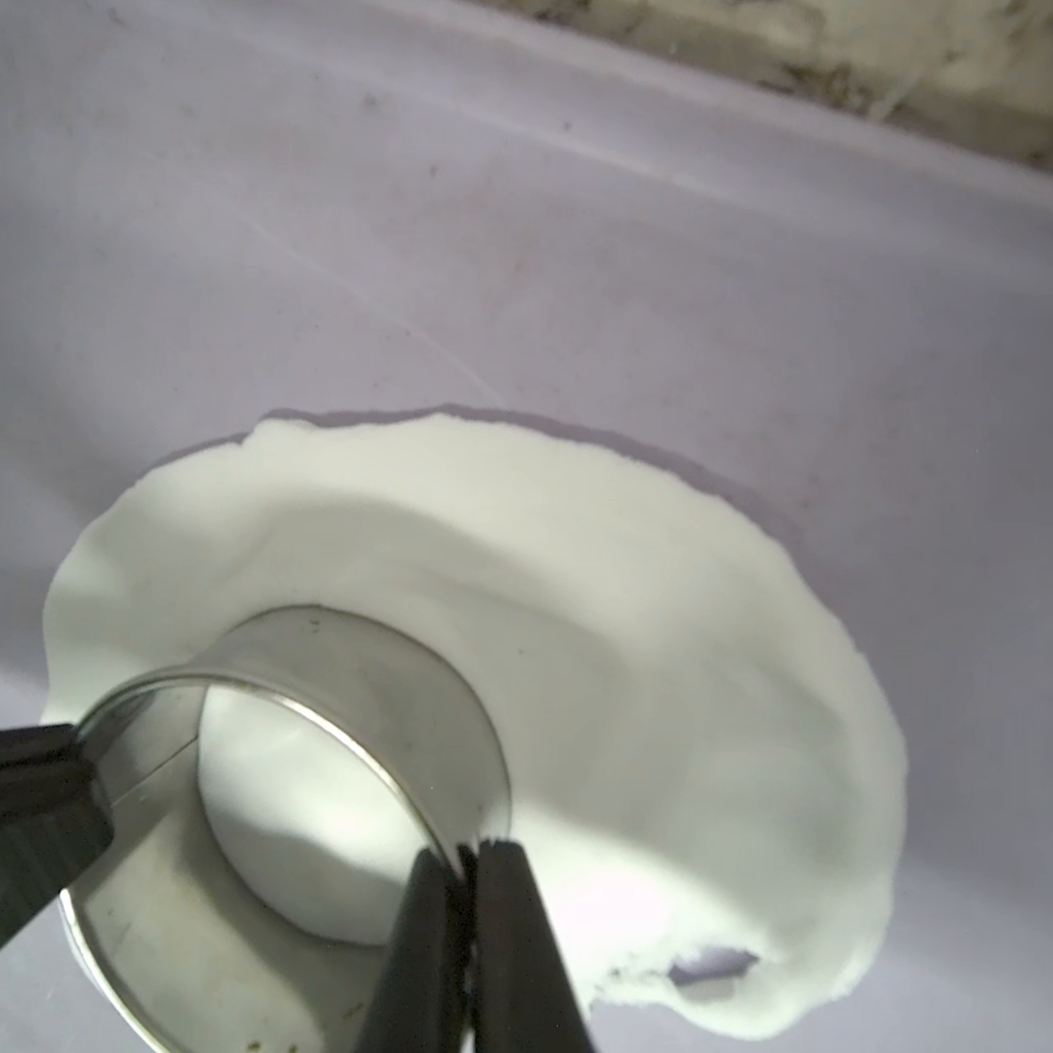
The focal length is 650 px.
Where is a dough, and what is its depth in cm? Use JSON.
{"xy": [701, 738], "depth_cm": 10.3}
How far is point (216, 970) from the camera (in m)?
0.12
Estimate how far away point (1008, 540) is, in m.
0.09
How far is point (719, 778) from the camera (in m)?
0.10
